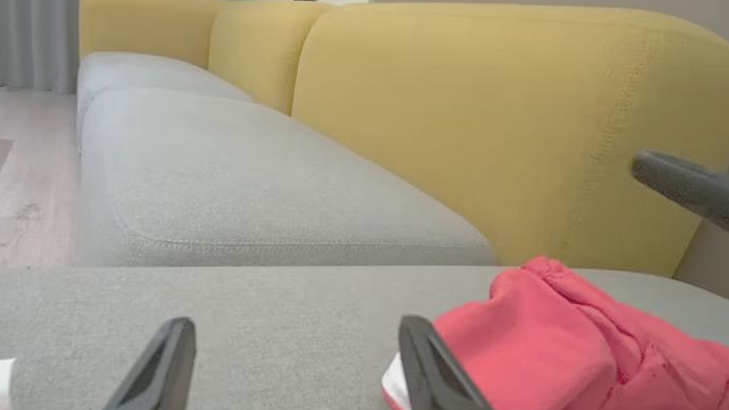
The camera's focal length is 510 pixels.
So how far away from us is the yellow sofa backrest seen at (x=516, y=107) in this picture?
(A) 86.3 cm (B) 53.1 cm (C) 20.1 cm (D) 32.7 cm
A
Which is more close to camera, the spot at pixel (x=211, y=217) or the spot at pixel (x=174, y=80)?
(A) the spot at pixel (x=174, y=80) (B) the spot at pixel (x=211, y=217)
B
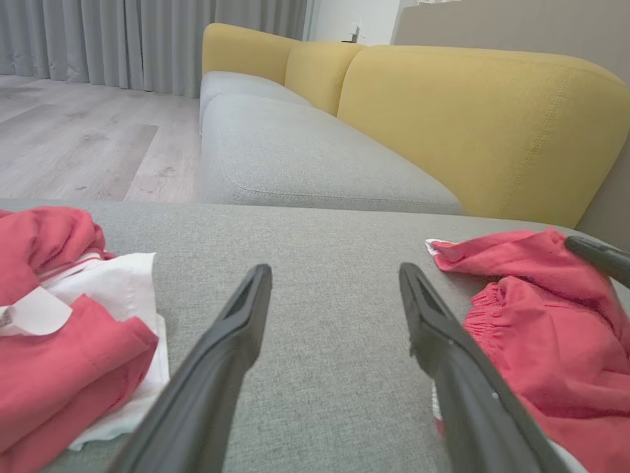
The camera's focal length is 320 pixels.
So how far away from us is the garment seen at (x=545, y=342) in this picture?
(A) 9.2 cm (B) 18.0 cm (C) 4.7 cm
B
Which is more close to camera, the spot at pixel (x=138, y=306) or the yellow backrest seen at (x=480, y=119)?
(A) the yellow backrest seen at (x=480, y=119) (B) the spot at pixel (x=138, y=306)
B
